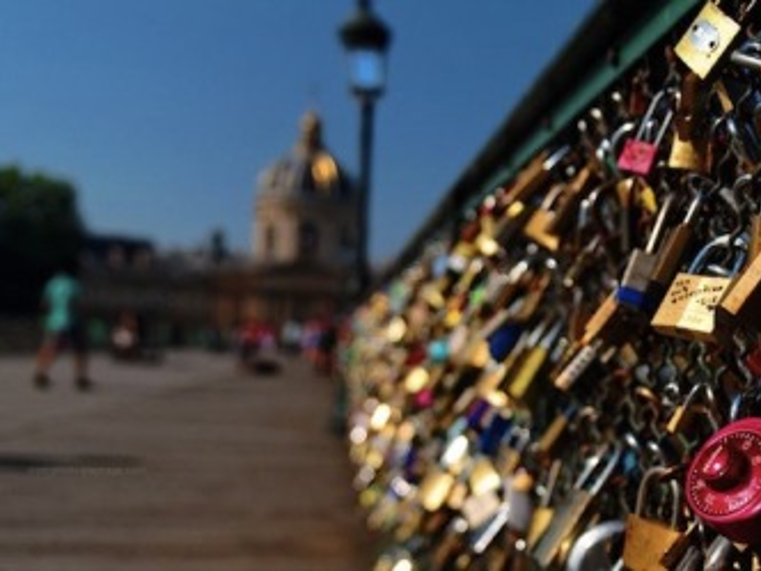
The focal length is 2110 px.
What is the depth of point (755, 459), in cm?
85.0
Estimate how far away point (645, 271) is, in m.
1.050
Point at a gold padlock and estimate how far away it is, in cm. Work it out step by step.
Pixel: (700, 294)
Opposite edges: (672, 335), (739, 235)
Size in pixels = √((739 - 672)² + (335 - 235)²) = 120 px
Real size ≈ 5.4 cm
Depth = focal length · real size / size in pixels = 2110 · 5.4 / 120 = 95.0 cm
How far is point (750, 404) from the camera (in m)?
0.950
